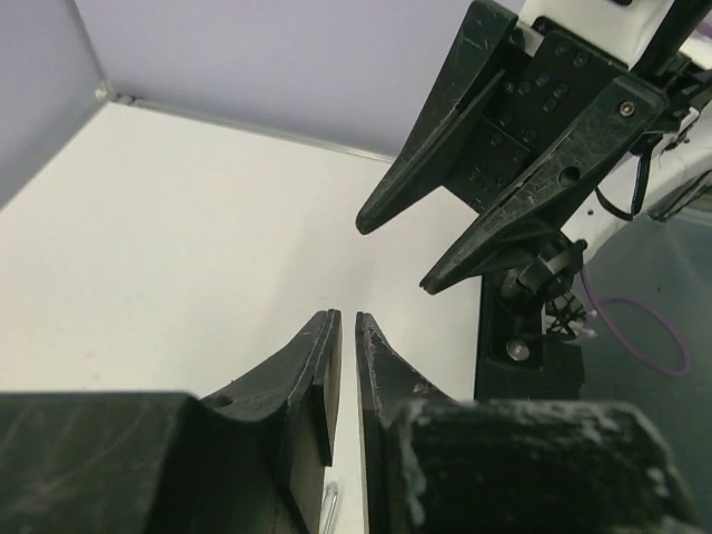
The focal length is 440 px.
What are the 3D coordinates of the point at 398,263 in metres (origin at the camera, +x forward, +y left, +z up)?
(0.636, -0.055, 0.012)

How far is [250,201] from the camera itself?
676mm

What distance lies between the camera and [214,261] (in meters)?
0.603

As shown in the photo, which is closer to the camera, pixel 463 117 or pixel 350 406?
pixel 463 117

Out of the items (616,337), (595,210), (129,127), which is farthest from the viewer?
(129,127)

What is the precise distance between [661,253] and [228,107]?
2.647 ft

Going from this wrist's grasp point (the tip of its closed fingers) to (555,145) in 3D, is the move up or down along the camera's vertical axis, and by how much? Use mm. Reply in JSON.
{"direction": "up", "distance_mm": 71}

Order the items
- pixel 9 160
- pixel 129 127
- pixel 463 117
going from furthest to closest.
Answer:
pixel 129 127, pixel 9 160, pixel 463 117

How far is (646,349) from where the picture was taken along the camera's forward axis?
59.9 centimetres

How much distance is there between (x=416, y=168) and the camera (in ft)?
0.690

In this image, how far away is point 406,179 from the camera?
0.210 m

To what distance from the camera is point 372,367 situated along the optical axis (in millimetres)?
93

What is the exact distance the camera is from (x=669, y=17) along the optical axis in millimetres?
182

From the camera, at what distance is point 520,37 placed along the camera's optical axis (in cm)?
20.3

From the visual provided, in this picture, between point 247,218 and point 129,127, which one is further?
point 129,127

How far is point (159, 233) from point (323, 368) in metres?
0.593

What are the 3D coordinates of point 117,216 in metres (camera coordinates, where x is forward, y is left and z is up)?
(0.630, 0.355, 0.080)

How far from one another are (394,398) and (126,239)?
0.633 m

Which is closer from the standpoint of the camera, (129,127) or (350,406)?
(350,406)

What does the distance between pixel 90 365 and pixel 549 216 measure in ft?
1.691

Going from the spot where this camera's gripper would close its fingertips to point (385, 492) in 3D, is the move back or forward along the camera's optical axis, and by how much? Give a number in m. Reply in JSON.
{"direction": "back", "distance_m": 0.101}

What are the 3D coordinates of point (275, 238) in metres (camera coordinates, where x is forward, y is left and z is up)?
(0.637, 0.125, 0.048)

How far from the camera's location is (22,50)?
64.2 centimetres

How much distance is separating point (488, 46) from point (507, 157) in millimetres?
57

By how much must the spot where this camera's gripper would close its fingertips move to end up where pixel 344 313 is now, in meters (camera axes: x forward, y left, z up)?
(0.427, 0.017, -0.039)

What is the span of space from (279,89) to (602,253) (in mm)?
612

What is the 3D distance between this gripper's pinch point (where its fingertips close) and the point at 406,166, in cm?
9.3
